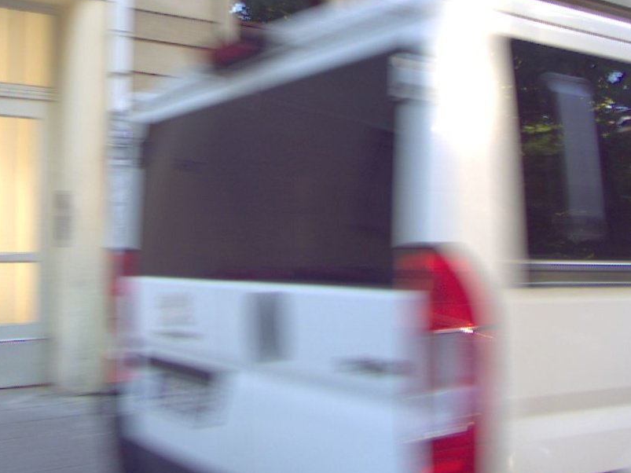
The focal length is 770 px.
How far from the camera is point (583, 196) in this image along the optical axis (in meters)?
2.35

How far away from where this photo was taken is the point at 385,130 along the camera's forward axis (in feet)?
7.01

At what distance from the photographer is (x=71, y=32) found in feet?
19.2

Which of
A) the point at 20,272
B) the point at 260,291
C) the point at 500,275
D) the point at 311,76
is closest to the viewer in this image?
the point at 500,275

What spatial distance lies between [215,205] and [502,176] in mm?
1194

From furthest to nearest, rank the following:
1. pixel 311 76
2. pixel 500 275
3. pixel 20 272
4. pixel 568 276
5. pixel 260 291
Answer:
pixel 20 272
pixel 260 291
pixel 311 76
pixel 568 276
pixel 500 275

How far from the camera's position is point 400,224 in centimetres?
208

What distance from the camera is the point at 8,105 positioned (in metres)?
5.90

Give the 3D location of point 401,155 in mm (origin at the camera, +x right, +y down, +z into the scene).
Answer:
(213, -199, 2077)

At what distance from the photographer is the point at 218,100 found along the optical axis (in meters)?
2.90

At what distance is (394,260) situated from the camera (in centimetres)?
220

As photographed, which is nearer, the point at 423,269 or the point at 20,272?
the point at 423,269

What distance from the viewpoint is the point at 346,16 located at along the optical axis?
2.36 m

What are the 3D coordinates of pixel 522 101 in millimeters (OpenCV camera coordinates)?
(512, -332, 2117)

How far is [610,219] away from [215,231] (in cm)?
129

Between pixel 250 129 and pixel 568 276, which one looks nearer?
pixel 568 276

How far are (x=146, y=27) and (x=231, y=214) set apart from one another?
396cm

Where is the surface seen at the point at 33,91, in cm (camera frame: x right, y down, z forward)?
(-230, -115, 604)

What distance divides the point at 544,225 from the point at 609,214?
0.33 meters

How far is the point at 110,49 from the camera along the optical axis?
593cm

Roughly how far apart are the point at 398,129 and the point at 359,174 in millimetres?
204

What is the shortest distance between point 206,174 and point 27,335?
3898mm

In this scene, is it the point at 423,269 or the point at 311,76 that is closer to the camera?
the point at 423,269
